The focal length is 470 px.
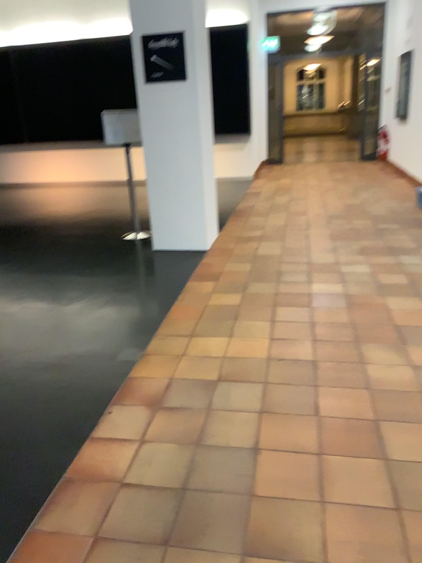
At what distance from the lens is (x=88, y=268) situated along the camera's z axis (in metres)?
4.25

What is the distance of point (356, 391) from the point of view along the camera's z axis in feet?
7.27

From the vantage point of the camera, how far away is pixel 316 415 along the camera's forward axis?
6.76 ft

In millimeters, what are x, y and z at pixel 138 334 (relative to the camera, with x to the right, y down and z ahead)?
(-451, 372, 2947)

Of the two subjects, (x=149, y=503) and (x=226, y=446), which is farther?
(x=226, y=446)

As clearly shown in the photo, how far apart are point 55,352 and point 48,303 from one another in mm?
830

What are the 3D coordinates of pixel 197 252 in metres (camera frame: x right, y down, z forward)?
(-0.12, -0.22, 4.51)

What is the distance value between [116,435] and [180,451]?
12.1 inches

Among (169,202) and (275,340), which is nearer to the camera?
(275,340)

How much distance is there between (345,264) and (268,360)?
169cm

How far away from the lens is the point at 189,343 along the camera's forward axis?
279 cm

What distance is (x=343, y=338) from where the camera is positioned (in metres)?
2.71

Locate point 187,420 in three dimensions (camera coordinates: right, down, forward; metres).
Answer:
(-0.10, 0.65, 2.10)

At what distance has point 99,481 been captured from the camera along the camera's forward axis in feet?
5.81

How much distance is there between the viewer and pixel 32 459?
6.28ft

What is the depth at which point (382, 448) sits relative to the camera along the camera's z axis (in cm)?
184

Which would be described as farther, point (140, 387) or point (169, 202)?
point (169, 202)

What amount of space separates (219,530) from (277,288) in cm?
217

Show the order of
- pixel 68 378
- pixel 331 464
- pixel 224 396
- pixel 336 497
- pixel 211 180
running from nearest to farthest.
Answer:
pixel 336 497
pixel 331 464
pixel 224 396
pixel 68 378
pixel 211 180

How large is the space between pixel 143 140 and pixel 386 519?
151 inches

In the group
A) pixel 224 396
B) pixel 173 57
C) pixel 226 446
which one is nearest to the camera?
pixel 226 446

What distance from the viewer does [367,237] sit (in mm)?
4590

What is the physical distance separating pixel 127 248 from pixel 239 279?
153 centimetres
